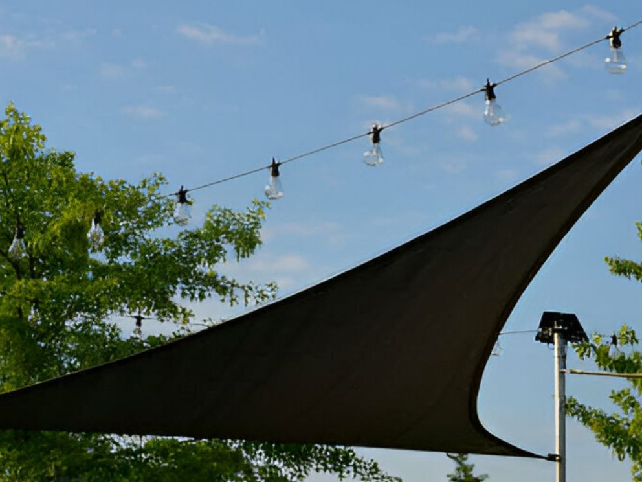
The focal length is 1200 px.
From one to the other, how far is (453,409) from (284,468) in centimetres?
826

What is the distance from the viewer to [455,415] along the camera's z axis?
23.3 ft

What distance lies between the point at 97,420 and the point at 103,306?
8548 mm

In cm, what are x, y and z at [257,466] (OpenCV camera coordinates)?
(-79, 279, 1487)

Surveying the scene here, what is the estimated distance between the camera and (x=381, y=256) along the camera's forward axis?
19.4 feet

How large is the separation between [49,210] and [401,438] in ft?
28.7

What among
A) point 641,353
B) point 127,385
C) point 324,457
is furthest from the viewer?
point 324,457

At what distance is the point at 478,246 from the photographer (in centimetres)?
600

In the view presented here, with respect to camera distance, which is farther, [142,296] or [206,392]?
[142,296]

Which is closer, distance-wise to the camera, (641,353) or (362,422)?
(362,422)

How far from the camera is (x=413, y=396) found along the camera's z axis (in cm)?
683

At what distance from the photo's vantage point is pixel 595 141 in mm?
5592

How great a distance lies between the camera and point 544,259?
20.2ft

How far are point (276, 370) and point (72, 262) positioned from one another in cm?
897

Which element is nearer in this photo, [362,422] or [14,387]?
[362,422]

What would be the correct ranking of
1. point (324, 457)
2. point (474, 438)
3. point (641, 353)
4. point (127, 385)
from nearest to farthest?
1. point (127, 385)
2. point (474, 438)
3. point (641, 353)
4. point (324, 457)

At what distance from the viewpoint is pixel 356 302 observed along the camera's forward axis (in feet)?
19.9

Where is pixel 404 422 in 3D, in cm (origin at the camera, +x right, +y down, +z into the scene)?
(50, 109, 715)

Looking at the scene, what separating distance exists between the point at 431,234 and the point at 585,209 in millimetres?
793

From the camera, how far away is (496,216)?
19.3 feet

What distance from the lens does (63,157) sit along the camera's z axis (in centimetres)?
1644

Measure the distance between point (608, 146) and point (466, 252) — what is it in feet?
2.94

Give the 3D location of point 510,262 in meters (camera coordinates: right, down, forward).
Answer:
(0.98, 0.11, 6.14)
